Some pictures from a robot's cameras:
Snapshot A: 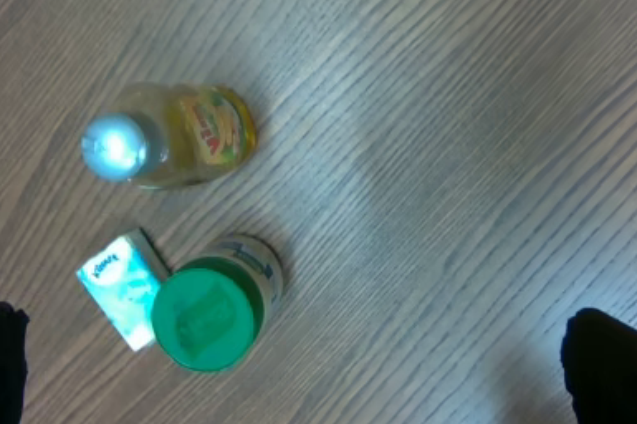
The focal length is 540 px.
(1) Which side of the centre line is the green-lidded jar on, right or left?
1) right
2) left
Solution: 2)
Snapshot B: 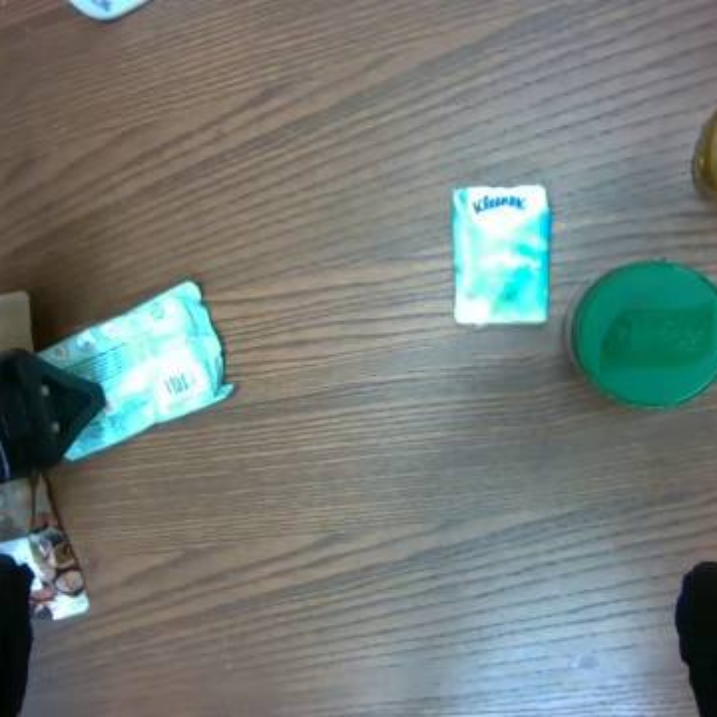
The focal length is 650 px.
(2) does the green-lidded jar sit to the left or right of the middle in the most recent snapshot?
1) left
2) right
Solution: 2)
